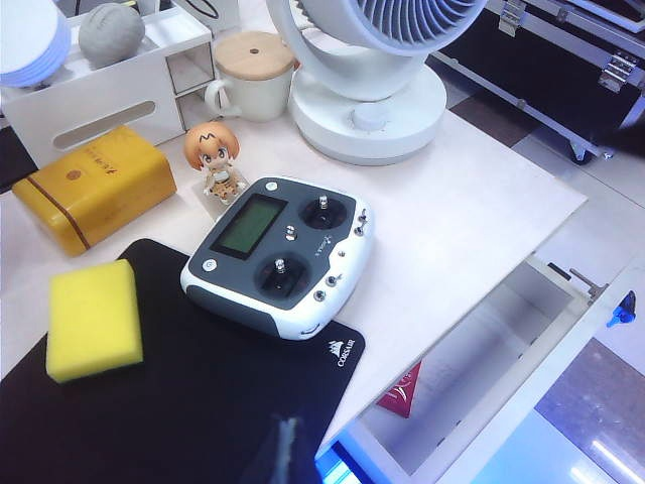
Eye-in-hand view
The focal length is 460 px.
[INFO] the golden-yellow case width (real): 4 inches
[INFO] camera depth of the cleaning sponge: 16 inches
[INFO] physical length of the golden-yellow case: 5 inches
[INFO] camera depth of the small figurine: 19 inches
[INFO] true distance the black mat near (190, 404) to the white remote controller near (277, 253): 6 inches
[INFO] the white remote controller depth value: 17 inches
[INFO] nearer to lens (the drawer / the golden-yellow case): the golden-yellow case
